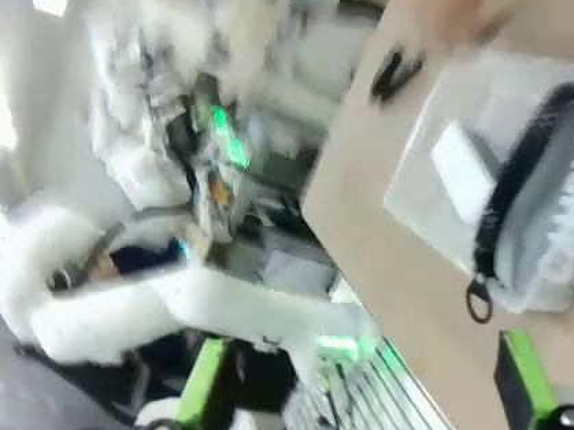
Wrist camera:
* **estimated depth of pixel x=34, y=48:** 368.1cm
* **pixel x=529, y=252 distance from viewpoint:** 37.5cm
* **pixel x=371, y=381 or pixel x=514, y=349 nearer camera:** Pixel x=514, y=349
* **depth at pixel x=313, y=364:** 95.4cm
* **camera-to-pixel x=402, y=390 distance:** 79.7cm
